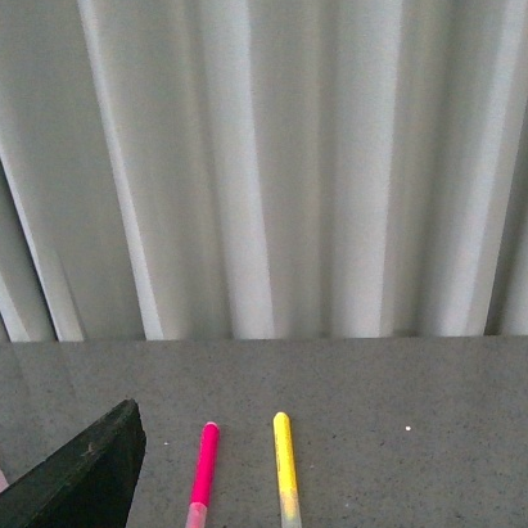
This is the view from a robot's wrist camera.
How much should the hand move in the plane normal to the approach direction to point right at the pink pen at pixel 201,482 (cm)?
left 9.7 centimeters / down 28.8 centimeters
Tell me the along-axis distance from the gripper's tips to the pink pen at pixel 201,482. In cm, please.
around 23.0 centimeters
